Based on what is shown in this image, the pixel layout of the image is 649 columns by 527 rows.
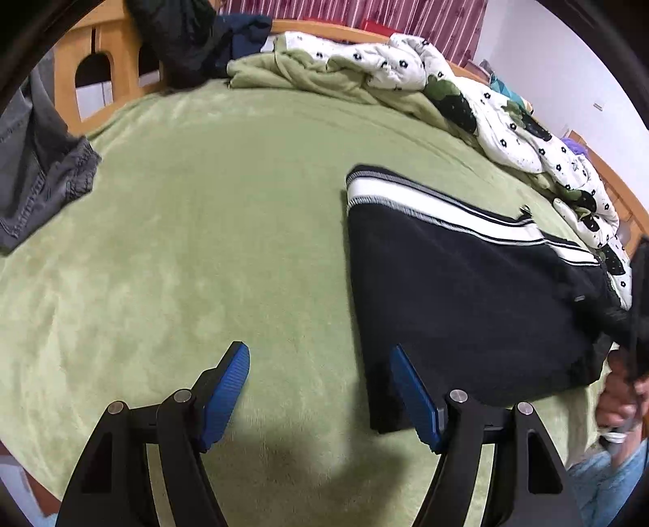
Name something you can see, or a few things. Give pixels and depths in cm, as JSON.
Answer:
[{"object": "green blanket", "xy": [202, 226], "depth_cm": 20.5}]

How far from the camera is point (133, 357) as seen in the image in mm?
126

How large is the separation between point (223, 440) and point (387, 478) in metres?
0.100

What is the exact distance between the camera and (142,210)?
206 millimetres

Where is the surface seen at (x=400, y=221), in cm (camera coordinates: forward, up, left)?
(20.8, 5.3, -7.0)

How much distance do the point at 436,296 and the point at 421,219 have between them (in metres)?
0.084

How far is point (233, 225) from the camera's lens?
211 mm

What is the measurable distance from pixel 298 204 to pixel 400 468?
241 mm

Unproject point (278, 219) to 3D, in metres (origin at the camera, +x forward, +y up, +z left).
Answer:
(0.225, 0.058, 0.039)

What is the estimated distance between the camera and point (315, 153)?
31.8 centimetres

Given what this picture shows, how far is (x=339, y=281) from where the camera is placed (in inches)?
7.66

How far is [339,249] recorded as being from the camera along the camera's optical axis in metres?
0.215

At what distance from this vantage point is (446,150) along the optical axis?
466mm

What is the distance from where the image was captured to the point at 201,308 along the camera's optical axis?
0.159m

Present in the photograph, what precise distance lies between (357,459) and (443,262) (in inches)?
6.44

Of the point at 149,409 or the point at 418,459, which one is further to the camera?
the point at 418,459

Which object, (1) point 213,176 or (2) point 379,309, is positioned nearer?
(2) point 379,309

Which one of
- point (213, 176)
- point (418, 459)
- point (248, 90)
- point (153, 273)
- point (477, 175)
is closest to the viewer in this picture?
point (418, 459)
